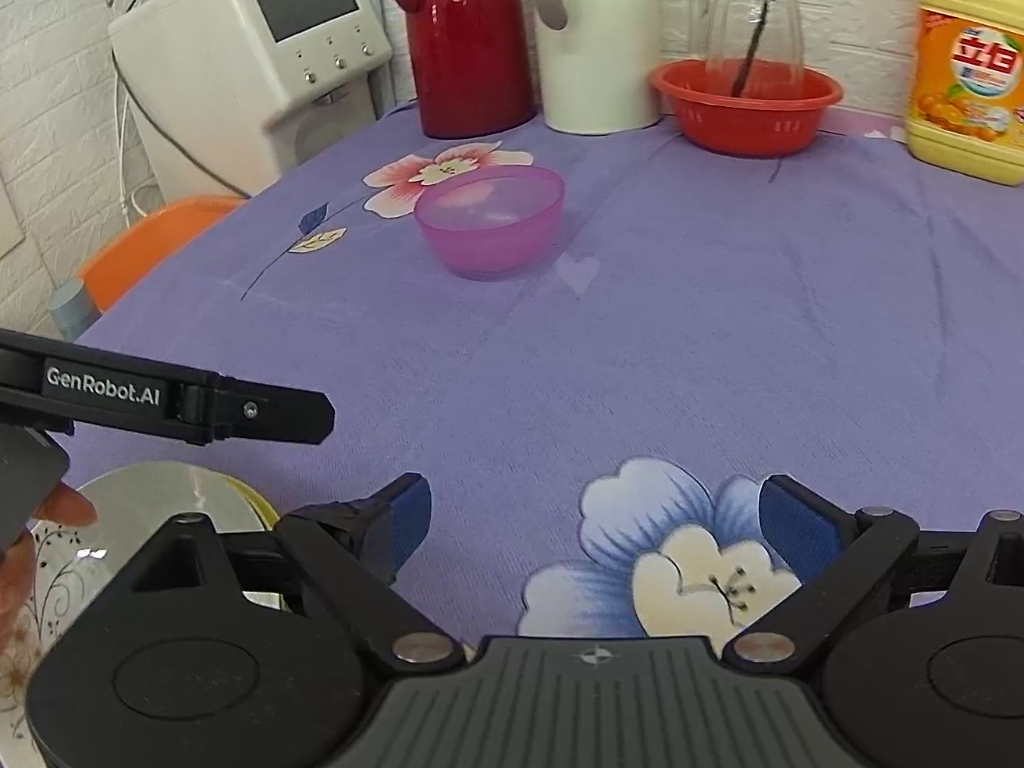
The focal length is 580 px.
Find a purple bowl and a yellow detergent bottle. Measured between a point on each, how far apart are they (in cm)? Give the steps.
Purple bowl: pixel (496, 199), depth ≈ 41.0 cm
Yellow detergent bottle: pixel (986, 30), depth ≈ 38.1 cm
Offset in the image plane ≈ 45.5 cm
Depth offset = 41.0 − 38.1 = 2.9 cm
Straight-line distance = √(offset in the image plane² + depth offset²) = √(45.5² + 2.9²) = 45.6 cm
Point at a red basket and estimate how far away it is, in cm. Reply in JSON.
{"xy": [756, 128], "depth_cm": 46.9}
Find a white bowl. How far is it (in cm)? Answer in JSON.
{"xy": [171, 484], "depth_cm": 20.2}
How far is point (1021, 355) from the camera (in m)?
0.277
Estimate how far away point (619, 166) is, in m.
0.489
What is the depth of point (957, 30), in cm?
39.8
